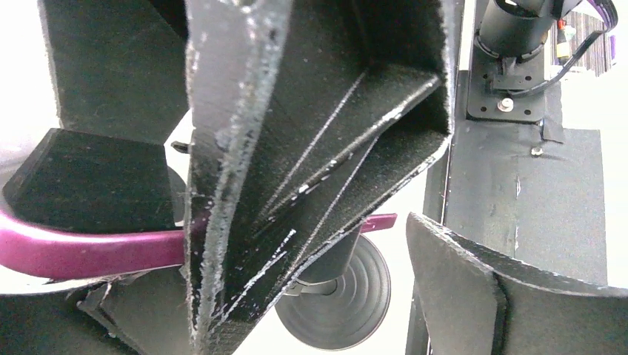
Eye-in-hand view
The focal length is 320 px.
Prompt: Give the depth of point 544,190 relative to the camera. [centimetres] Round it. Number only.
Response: 28

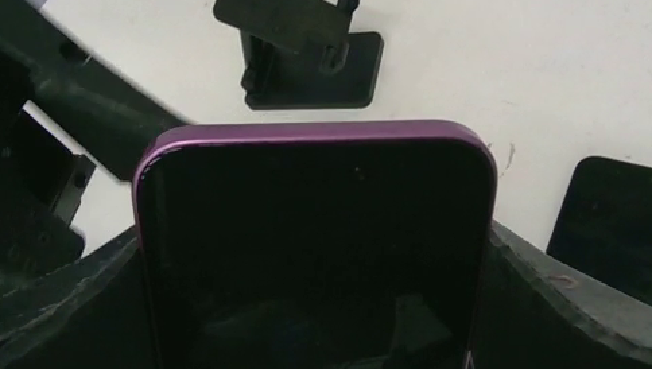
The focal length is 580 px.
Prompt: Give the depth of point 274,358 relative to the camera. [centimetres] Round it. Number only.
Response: 12

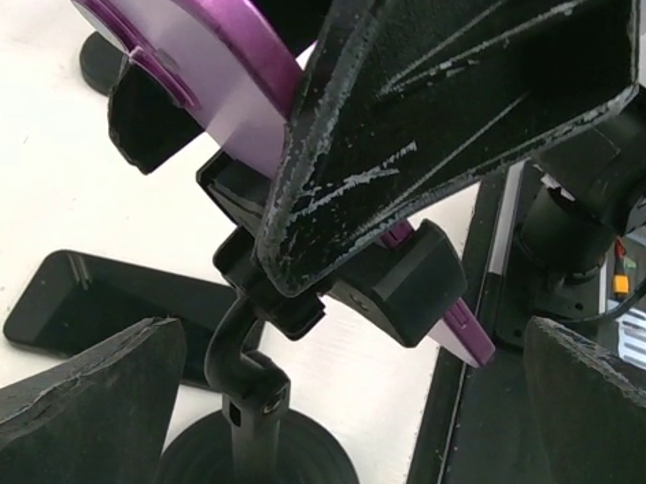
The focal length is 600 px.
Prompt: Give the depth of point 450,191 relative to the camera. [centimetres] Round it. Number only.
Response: 11

